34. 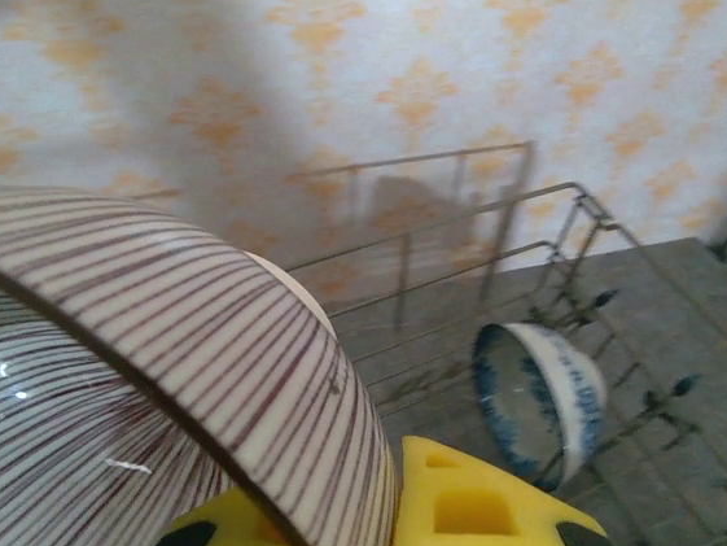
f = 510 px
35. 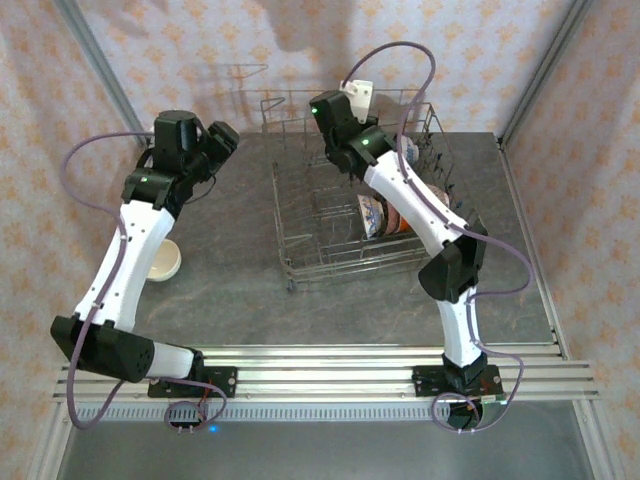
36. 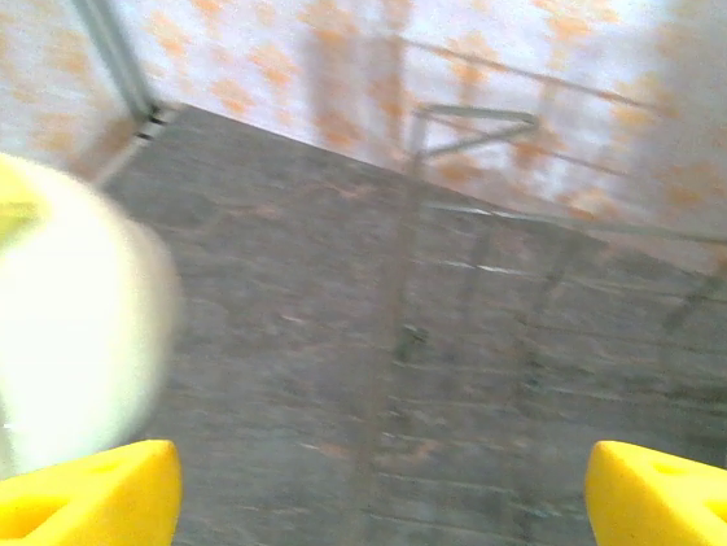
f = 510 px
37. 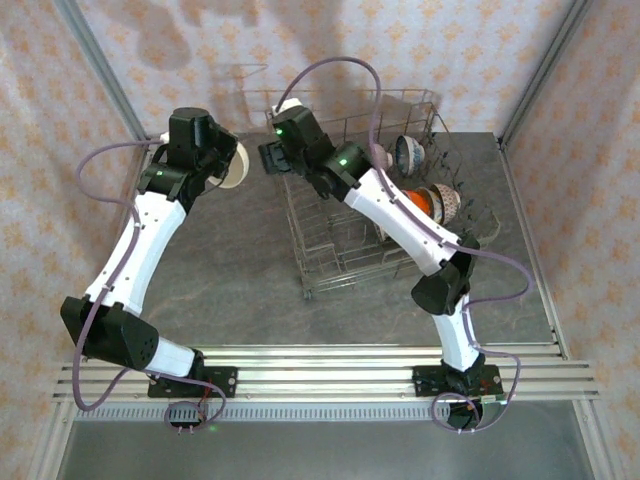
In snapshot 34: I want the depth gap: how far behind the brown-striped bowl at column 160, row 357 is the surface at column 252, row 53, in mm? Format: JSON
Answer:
{"answer_mm": 274}
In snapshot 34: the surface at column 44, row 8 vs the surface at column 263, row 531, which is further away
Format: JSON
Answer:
{"answer": "surface at column 44, row 8"}
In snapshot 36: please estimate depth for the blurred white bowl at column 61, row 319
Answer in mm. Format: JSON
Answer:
{"answer_mm": 131}
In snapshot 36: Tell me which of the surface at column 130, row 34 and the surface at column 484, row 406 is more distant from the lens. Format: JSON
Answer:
{"answer": "surface at column 130, row 34"}
